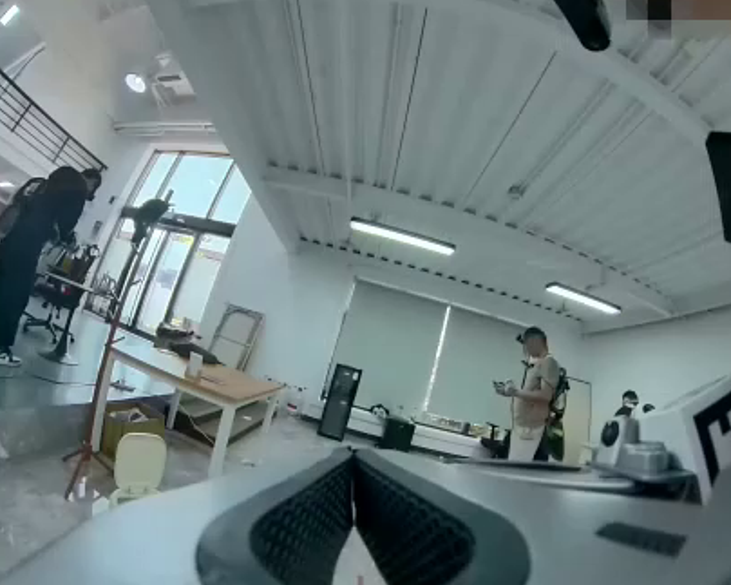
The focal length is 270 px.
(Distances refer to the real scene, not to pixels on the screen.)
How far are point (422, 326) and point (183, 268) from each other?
477.6 cm

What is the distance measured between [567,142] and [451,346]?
11.641 feet

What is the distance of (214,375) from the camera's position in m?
1.655

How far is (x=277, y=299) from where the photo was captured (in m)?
4.489

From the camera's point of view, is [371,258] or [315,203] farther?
[371,258]

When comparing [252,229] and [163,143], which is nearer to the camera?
[252,229]

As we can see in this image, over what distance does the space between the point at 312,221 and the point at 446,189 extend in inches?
83.17

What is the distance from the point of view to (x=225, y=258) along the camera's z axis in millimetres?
4651

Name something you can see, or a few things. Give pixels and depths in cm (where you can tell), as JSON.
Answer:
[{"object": "wooden table", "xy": [221, 384]}, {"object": "cream trash bin", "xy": [140, 468], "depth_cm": 71.7}]

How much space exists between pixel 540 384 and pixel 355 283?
317.5 cm

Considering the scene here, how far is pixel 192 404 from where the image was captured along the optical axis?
2361 mm

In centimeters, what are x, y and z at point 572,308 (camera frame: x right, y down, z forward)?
(363.2, 23.3, 418.2)

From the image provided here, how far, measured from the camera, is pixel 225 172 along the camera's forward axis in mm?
5555

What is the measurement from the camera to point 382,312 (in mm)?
4619

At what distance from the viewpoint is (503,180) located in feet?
7.167

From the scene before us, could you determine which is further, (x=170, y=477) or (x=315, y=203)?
(x=315, y=203)

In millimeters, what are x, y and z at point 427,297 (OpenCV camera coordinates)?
(1074, 89, 4652)

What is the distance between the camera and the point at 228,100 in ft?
6.091
